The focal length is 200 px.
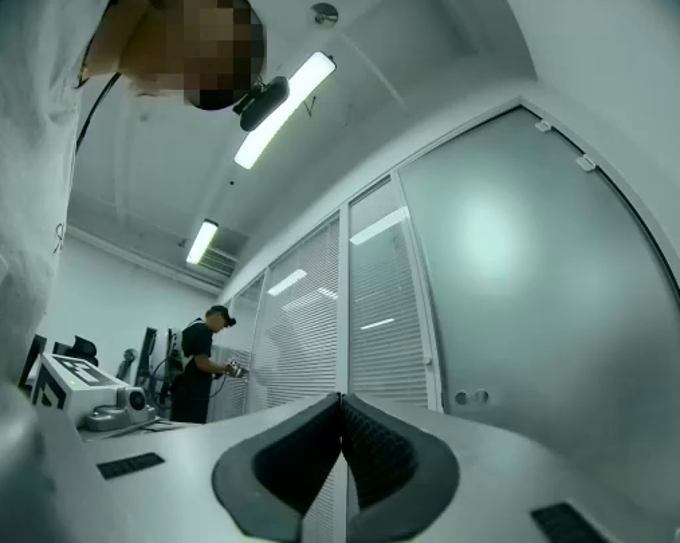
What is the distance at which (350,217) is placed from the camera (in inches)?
54.59

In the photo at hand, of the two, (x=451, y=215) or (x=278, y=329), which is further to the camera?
(x=278, y=329)

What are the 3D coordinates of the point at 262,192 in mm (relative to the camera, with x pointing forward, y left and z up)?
(2908, 1178, 1223)

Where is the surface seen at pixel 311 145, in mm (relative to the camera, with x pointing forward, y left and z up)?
(2333, 345, 1582)

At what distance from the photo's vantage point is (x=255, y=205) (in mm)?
3118

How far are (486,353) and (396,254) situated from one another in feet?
1.92

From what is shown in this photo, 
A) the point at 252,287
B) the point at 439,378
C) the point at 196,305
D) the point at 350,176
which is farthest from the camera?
the point at 196,305

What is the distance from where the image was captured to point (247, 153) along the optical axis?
1538 mm

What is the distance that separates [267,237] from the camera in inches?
105.06

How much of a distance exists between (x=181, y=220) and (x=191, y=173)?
1.10 meters

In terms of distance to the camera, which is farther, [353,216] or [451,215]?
[353,216]

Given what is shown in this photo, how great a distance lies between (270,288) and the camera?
6.399 feet

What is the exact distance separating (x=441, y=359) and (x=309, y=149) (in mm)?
2665

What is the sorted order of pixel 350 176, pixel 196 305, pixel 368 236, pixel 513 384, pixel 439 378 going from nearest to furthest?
pixel 513 384 → pixel 439 378 → pixel 368 236 → pixel 350 176 → pixel 196 305

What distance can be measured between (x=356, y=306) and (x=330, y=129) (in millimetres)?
2200

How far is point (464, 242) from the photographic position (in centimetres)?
73.1

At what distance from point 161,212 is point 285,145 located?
2.58m

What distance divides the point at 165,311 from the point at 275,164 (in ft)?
11.40

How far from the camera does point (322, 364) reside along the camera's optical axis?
3.348 feet

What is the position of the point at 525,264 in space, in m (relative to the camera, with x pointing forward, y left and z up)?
(0.535, -0.609, 0.035)

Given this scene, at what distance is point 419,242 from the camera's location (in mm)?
895

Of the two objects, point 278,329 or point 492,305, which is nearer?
point 492,305

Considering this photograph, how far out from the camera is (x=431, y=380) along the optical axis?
604 millimetres
